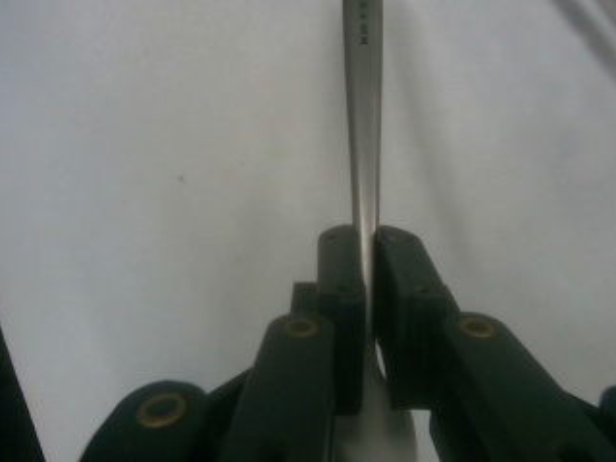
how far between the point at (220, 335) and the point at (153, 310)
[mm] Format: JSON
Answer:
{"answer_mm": 28}
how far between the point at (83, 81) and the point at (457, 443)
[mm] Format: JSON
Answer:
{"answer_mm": 189}
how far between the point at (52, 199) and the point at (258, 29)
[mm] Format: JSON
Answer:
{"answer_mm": 107}
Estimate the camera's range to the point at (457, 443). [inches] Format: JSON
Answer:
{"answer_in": 2.5}
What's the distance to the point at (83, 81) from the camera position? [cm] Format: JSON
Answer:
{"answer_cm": 17.8}
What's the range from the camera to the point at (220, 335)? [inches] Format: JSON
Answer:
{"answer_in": 5.9}
